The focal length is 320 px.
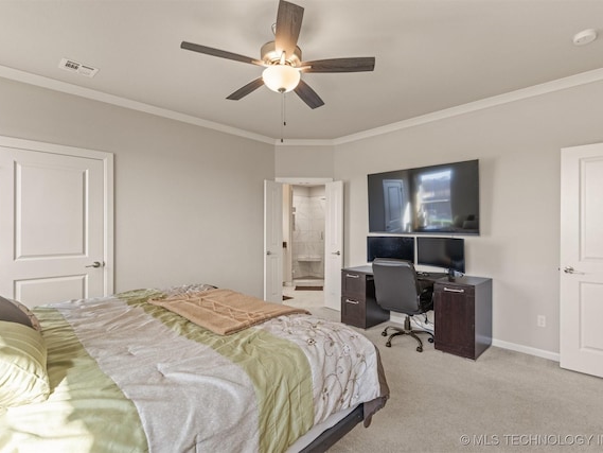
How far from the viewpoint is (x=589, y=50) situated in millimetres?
2431

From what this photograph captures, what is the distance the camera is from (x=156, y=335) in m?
1.78

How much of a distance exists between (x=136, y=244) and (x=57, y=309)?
56.1 inches

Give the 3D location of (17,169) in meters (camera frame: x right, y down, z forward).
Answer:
(-2.56, -0.52, 2.99)

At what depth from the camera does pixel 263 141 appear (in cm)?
490

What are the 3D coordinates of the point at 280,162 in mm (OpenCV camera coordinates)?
(-329, -1012, 5093)

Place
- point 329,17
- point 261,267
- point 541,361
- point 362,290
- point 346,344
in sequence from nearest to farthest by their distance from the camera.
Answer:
point 346,344 < point 329,17 < point 541,361 < point 362,290 < point 261,267

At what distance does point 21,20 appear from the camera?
226cm

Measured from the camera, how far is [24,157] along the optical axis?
3.02 metres

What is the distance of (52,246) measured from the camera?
3.16 meters

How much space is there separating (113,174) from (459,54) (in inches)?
139

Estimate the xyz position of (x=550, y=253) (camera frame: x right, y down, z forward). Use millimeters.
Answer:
(2439, 260, 3015)

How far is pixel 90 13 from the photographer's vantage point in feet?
7.06

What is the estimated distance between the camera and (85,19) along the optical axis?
87.5 inches

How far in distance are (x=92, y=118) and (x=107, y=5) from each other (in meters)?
1.64

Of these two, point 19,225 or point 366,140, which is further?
point 366,140

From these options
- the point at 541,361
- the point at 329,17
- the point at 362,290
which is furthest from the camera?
the point at 362,290

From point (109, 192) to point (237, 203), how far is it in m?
1.59

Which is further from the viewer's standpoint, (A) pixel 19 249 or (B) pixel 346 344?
(A) pixel 19 249

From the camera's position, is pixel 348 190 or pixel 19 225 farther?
pixel 348 190

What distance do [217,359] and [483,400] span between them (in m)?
2.10

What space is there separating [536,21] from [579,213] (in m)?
1.68

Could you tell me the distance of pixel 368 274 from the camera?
3.97 m
